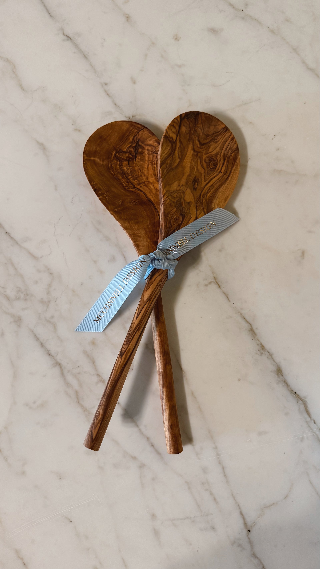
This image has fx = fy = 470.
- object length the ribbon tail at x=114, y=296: 8.4 centimetres.
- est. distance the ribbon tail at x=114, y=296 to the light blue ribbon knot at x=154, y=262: 4.5 centimetres.
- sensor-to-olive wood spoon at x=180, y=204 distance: 41.0 centimetres.
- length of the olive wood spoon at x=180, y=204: 31.1 centimetres.
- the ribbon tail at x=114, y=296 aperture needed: 1.9 centimetres.
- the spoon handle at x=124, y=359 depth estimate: 37.5 centimetres.
